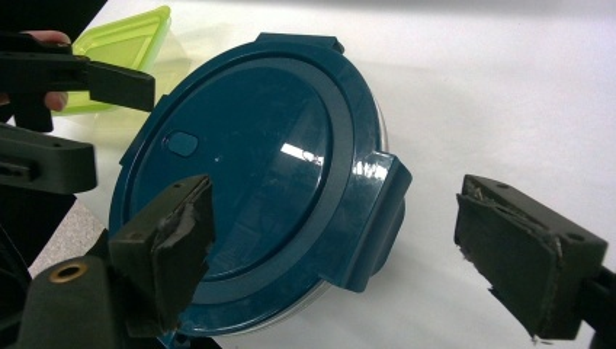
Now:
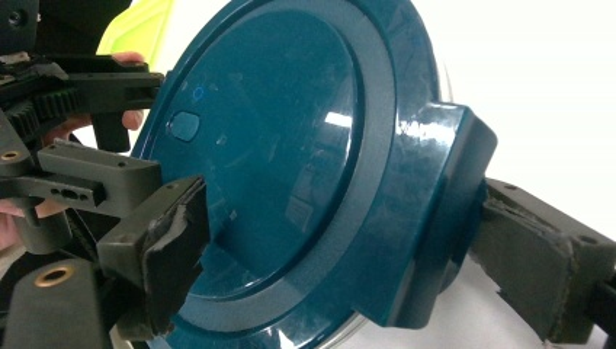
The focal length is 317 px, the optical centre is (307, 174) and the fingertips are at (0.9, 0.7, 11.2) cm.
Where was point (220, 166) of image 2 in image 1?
[217, 180]
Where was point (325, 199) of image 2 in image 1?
[302, 207]
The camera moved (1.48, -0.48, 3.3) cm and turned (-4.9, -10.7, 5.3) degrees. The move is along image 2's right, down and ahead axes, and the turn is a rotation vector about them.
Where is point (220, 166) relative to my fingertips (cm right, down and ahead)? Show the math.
In image 1: (217, 180)
Lens distortion: small
Corrected for the turn = (217, 180) rotated by (4.9, 10.7, -5.3) degrees = (278, 158)
Disparity in x = 278 - 220 = 58 px
Pixels from centre = 278 - 307 = -29 px
Depth = (focal length * move right - pixels from centre * move ahead) / disparity = (317 * 1.48 - (-29) * 3.3) / 58 = (469.16 - (-95.7)) / 58 = 564.86 / 58 = 9.7 cm
Right of the camera = (x - centre x) * depth / focal length = (220 - 307) * 9.7 / 317 = -2.7 cm
Down from the camera = (y - centre y) * depth / focal length = (166 - 174) * 9.7 / 317 = -0.2 cm
Offset = (right, down, depth) - fingertips = (-2.7, -0.2, 9.7) - (0.9, 0.7, 11.2) = (-3.6, -0.9, -1.5) cm
Between the fingers? maybe
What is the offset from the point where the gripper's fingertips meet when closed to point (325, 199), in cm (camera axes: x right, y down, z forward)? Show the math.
In image 1: (302, 207)
Lens distortion: small
Corrected for the turn = (302, 207) rotated by (4.9, 10.7, -5.3) degrees = (363, 178)
Disparity in x = 363 - 325 = 38 px
Pixels from centre = 363 - 307 = 56 px
Depth = (focal length * move right - pixels from centre * move ahead) / disparity = (317 * 1.48 - 56 * 3.3) / 38 = (469.16 - 184.8) / 38 = 284.36 / 38 = 7.5 cm
Right of the camera = (x - centre x) * depth / focal length = (325 - 307) * 7.5 / 317 = 0.4 cm
Down from the camera = (y - centre y) * depth / focal length = (199 - 174) * 7.5 / 317 = 0.6 cm
Offset = (right, down, depth) - fingertips = (0.4, 0.6, 7.5) - (0.9, 0.7, 11.2) = (-0.5, -0.1, -3.7) cm
Between the fingers? maybe
